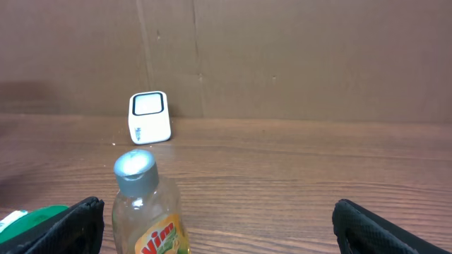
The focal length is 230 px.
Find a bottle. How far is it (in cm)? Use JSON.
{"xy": [150, 233], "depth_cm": 18.2}
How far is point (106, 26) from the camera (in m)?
0.593
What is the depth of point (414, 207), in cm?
32.5
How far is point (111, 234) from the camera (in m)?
0.307
